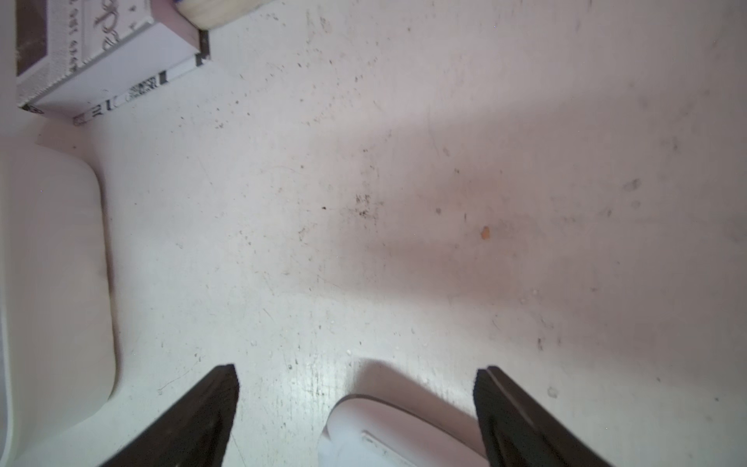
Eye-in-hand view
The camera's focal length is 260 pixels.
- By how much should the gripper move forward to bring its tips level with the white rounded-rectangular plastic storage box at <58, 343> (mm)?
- Around 77 millimetres
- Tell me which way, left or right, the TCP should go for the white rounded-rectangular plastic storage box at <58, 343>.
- Left
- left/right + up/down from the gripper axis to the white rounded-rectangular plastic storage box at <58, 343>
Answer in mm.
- 229 millimetres to the left, then 70 millimetres down
